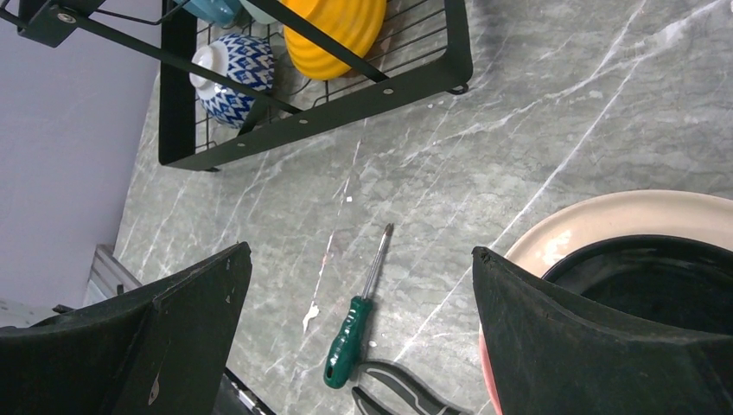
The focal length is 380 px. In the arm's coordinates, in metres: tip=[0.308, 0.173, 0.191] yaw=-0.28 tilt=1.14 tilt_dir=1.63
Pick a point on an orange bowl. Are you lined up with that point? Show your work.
Orange bowl: at (349, 19)
Going straight down, the gripper lands at: (500, 260)
Gap right in the image ~ -0.105 m
Gap up in the image ~ 0.216 m
Image right, in the arm's axes = (cos(yaw), sin(yaw)) = (cos(-0.28), sin(-0.28)) = (0.961, -0.276)
Image up, in the arm's axes = (-sin(yaw), cos(yaw)) = (0.276, 0.961)
Move = gap right * image right + gap up * image up = -0.105 * (0.961, -0.276) + 0.216 * (0.276, 0.961) = (-0.041, 0.237) m
Target = tip + move = (0.308, 0.173) + (-0.041, 0.237) = (0.267, 0.410) m
Length of the move = sqrt((-0.041)**2 + 0.237**2) = 0.241 m
Lined up (within 0.02 m)? 0.241 >= 0.02, so no
